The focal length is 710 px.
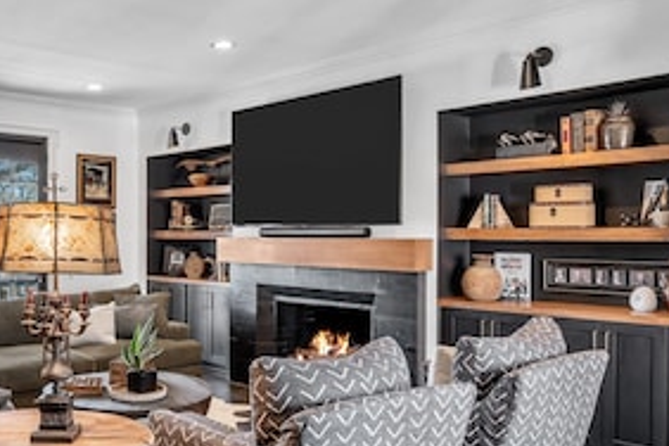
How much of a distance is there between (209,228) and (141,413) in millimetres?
3797

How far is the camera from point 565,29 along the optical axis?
14.8 feet

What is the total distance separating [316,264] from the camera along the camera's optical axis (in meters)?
5.58

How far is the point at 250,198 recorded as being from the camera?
20.4 feet

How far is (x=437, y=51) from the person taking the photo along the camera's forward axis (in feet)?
16.6

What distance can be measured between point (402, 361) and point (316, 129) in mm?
3563

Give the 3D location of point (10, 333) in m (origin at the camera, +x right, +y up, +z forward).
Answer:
(-2.51, -0.85, 5.11)

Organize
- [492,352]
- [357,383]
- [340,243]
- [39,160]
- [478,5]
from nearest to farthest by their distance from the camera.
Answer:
1. [357,383]
2. [492,352]
3. [478,5]
4. [340,243]
5. [39,160]

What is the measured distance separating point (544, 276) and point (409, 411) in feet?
10.0

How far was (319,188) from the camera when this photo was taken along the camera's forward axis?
5697 millimetres

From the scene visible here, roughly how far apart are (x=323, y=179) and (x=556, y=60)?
1888 millimetres

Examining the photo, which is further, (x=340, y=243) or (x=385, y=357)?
(x=340, y=243)

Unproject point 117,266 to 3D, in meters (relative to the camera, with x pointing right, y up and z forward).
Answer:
(-0.75, -0.15, 2.34)

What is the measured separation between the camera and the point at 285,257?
5.79 metres

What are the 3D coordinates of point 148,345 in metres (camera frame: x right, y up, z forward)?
(-1.08, -0.70, 3.92)

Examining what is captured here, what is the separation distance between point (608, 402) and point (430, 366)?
1.10 meters

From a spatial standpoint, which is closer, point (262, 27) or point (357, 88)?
point (262, 27)

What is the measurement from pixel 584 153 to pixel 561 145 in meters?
0.21

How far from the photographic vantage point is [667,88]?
4.50 meters

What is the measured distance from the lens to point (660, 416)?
415 centimetres

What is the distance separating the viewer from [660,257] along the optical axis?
4.55 metres

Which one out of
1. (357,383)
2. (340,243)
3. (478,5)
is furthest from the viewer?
(340,243)
